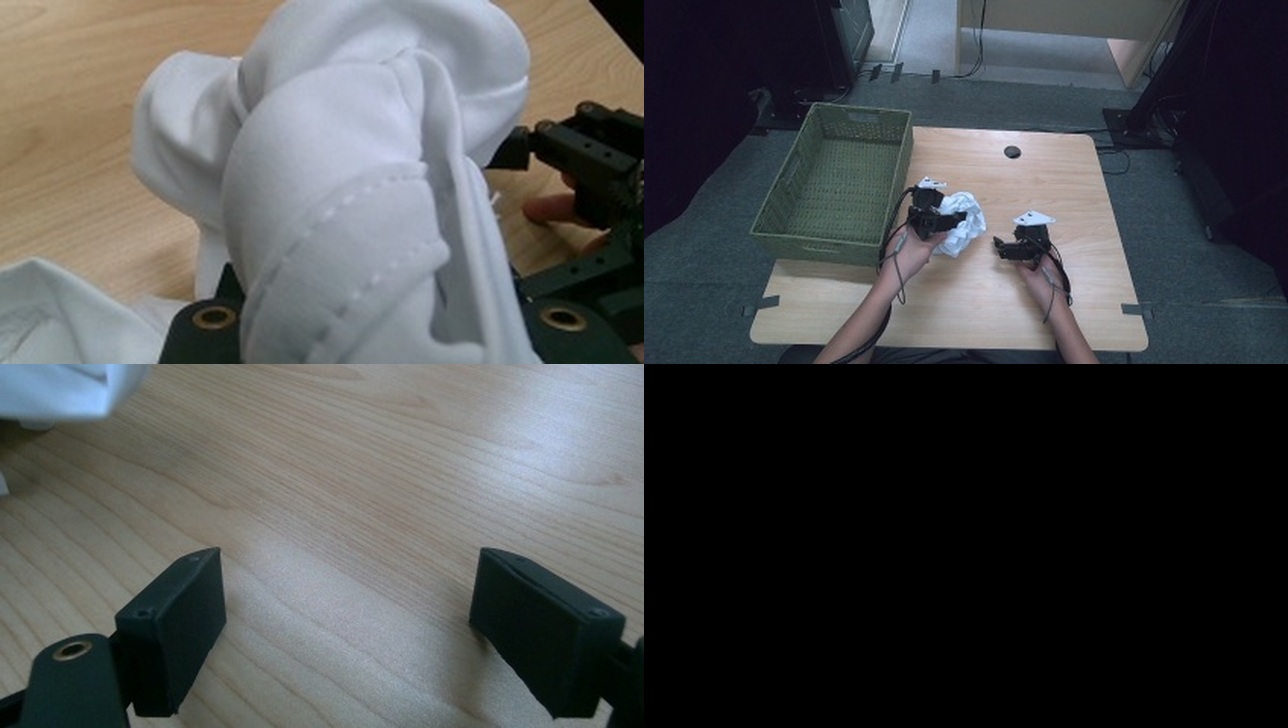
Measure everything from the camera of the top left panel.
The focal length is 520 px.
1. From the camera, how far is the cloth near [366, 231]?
6.6 cm
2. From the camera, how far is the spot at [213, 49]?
25.8 cm
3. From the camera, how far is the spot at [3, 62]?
21.2 cm
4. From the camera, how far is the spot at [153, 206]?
20.7 cm
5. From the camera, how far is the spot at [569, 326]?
7.8 cm
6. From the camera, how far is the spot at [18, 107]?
20.5 cm
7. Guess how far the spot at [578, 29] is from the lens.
40.4 cm
